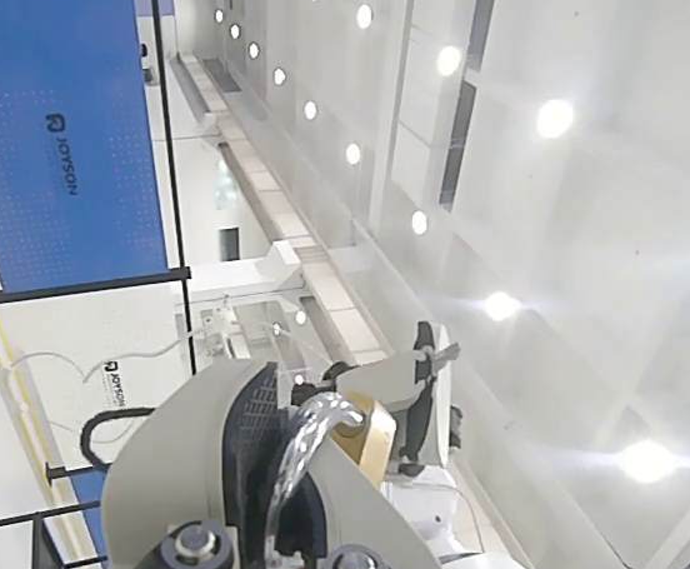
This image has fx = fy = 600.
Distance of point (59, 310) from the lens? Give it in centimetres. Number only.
326.8

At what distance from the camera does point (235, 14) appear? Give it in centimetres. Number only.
861.7

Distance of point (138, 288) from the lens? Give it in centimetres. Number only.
335.8

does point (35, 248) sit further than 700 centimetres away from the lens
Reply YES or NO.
NO

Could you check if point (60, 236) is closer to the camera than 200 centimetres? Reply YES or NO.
NO

